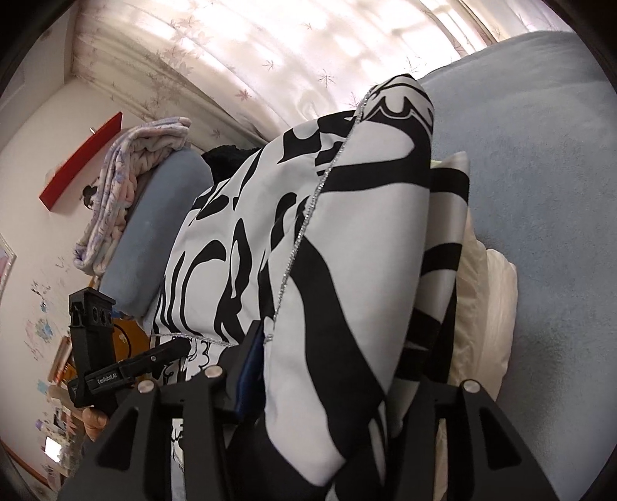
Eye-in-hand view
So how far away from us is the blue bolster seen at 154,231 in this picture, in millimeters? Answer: Roughly 567 millimeters from the viewpoint.
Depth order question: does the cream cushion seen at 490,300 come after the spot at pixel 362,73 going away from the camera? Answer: no
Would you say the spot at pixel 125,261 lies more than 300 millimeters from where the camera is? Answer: yes
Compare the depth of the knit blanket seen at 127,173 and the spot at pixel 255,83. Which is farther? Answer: I'd go with the spot at pixel 255,83.
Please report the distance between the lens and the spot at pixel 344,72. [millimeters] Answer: Its depth is about 625 millimeters.
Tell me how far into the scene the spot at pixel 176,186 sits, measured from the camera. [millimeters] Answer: I'd say 625 millimeters.
